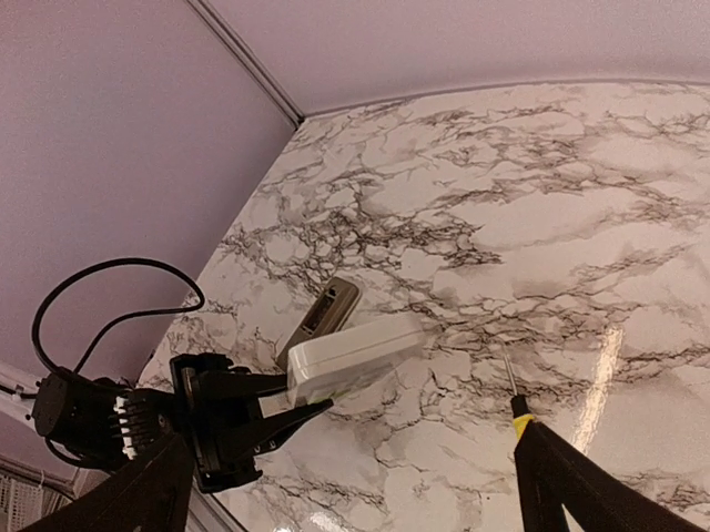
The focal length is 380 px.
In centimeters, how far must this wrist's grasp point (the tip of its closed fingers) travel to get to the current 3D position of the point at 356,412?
29.4

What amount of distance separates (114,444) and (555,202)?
1.546 feet

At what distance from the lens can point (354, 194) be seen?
577 mm

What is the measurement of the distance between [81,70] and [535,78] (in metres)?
0.80

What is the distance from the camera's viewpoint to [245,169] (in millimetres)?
844

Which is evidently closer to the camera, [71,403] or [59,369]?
[71,403]

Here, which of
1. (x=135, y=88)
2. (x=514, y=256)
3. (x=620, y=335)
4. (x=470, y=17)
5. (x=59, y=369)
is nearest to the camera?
(x=59, y=369)

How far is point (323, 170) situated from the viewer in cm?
66.8

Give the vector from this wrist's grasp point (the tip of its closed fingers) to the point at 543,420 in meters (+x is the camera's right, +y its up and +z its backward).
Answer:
(0.159, -0.078, -0.175)

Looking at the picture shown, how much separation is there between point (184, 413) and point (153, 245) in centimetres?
56.5

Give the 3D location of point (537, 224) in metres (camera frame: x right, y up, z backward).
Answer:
(0.204, 0.042, -0.374)

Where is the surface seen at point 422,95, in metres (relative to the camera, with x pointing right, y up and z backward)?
(0.137, 0.303, -0.639)

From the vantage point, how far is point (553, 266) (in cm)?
33.8

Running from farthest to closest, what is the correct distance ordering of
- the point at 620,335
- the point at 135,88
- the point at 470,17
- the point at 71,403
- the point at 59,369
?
1. the point at 135,88
2. the point at 470,17
3. the point at 620,335
4. the point at 59,369
5. the point at 71,403

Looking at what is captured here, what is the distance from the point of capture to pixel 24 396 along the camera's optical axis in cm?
24.6

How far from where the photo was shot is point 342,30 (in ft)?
2.04

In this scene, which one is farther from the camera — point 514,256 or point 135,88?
point 135,88

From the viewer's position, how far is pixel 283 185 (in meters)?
0.72

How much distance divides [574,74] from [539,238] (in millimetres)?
313

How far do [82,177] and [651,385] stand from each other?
85.0cm

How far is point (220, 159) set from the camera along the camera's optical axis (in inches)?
31.19

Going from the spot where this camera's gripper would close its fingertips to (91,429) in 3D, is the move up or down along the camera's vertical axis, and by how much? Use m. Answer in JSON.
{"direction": "down", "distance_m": 0.064}

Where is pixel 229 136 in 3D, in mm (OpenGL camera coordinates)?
(-263, 283, -800)

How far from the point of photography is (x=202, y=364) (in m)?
0.26

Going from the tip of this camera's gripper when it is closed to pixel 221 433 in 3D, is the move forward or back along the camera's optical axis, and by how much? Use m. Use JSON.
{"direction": "forward", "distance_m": 0.127}

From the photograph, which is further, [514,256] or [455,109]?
[455,109]

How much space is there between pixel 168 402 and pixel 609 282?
1.200ft
